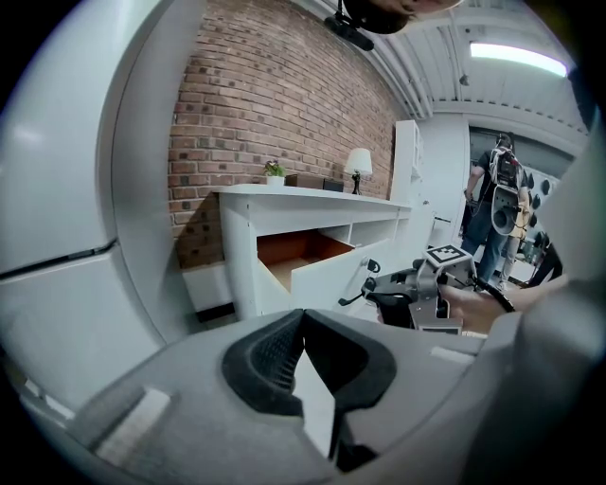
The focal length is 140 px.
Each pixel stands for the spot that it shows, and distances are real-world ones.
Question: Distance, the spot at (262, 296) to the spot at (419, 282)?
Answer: 0.30 metres

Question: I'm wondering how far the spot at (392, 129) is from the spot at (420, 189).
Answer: 1.25 metres

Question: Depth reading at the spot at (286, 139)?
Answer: 0.77 metres

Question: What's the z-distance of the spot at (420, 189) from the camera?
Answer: 2.14 metres

